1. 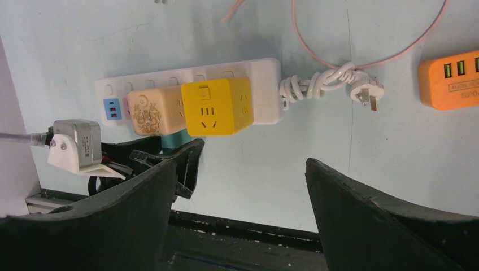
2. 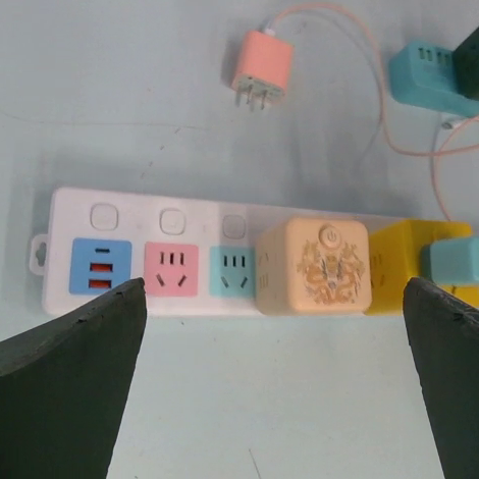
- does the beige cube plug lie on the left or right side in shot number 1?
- left
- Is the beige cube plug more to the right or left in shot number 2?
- right
